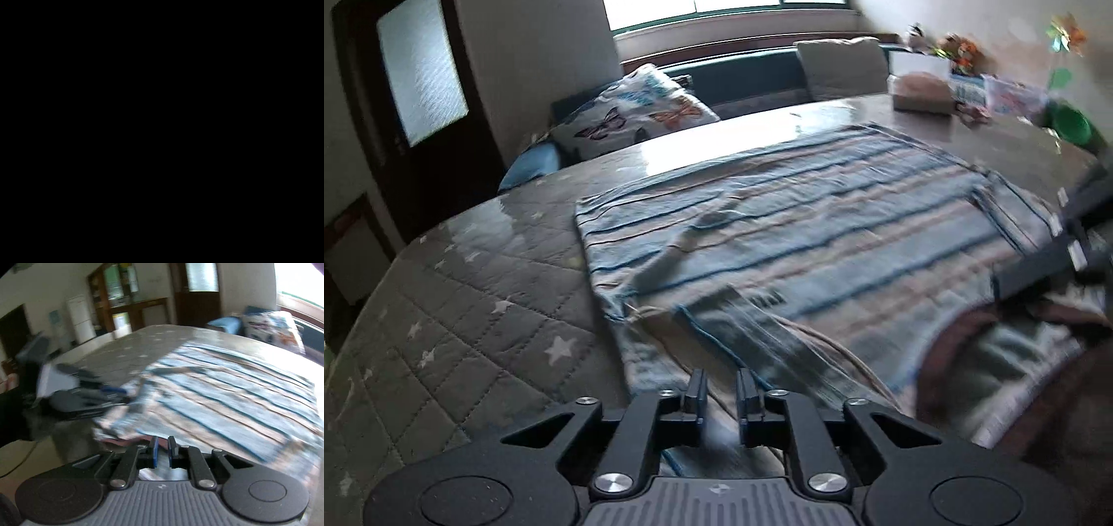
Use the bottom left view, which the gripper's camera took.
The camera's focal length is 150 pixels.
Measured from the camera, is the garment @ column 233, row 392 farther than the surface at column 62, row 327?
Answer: no
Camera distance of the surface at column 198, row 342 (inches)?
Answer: 19.3in
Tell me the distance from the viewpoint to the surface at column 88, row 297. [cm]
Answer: 331.9cm
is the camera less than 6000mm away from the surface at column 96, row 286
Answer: yes
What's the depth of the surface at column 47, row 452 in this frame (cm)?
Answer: 21.8cm
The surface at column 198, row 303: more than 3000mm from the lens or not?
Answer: no
